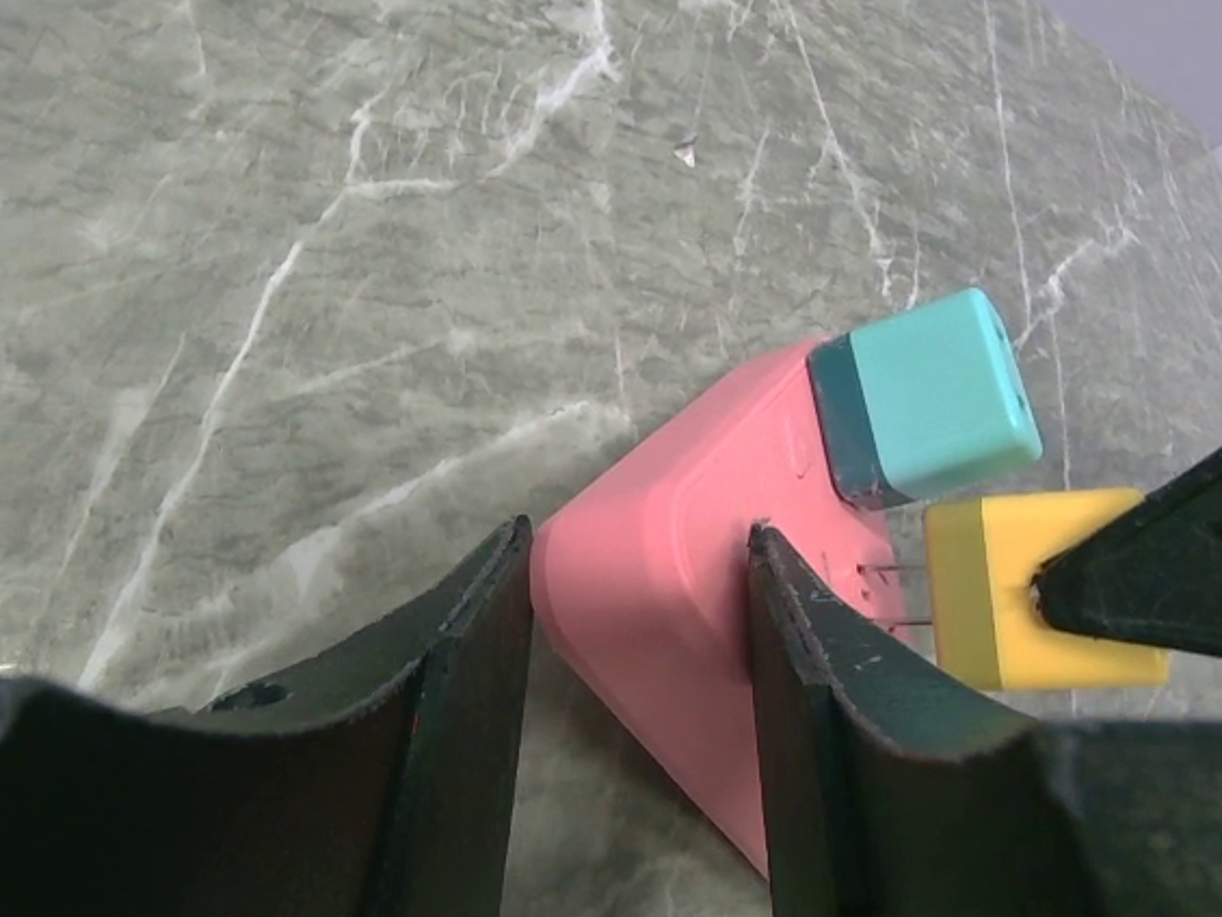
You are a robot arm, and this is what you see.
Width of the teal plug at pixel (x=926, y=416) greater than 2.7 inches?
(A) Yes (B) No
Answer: (B)
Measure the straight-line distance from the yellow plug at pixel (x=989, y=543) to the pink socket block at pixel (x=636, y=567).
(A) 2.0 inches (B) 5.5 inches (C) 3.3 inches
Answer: (C)
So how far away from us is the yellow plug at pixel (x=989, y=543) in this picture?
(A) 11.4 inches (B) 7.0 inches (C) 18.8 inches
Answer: (B)
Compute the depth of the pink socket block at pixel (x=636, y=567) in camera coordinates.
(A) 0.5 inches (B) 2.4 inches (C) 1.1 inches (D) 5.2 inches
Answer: (D)
